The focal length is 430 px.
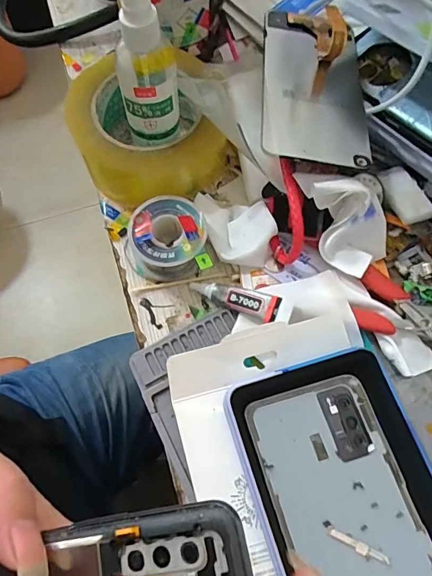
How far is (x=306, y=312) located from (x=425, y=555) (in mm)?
143

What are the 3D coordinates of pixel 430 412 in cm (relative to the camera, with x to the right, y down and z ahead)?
(13.3, 7.8, 27.9)

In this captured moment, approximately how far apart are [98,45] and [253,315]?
0.307 meters

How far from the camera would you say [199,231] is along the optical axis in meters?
0.292

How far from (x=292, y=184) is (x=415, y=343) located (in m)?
0.131

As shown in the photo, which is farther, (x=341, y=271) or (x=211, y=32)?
(x=211, y=32)

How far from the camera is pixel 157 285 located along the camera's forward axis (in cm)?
30.7

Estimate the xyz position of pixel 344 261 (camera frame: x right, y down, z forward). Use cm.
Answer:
(8.7, -1.9, 29.9)

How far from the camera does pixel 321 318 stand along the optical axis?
0.278m

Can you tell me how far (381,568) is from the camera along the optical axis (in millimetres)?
233

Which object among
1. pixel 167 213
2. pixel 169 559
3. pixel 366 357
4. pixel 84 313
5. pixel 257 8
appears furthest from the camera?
pixel 84 313

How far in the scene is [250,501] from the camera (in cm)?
24.7

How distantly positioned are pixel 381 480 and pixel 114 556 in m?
0.159

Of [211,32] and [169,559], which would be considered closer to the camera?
[169,559]

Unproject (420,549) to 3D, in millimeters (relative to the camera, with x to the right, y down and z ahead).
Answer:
(107, 137, 237)

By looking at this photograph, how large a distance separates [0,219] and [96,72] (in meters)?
0.981

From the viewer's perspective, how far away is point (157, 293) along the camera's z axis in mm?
306

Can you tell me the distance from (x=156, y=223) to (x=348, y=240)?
0.133 m

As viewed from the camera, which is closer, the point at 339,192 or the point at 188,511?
the point at 188,511

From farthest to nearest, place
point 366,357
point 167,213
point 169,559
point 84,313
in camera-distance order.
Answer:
point 84,313, point 167,213, point 366,357, point 169,559

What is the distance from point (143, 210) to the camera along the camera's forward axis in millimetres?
295

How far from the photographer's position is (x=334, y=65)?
0.366 m

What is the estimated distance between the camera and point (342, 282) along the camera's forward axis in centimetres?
29.4
